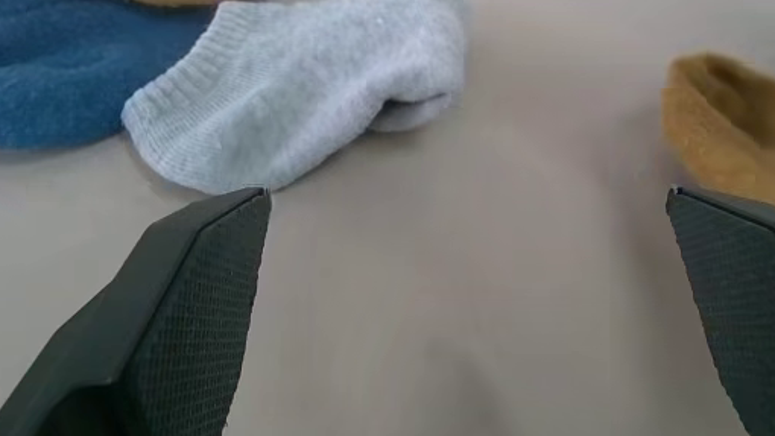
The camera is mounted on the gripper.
For the sock at (281, 84), the width is 11 centimetres.
The sock at (281, 84) appears at a camera distance of 20 centimetres.
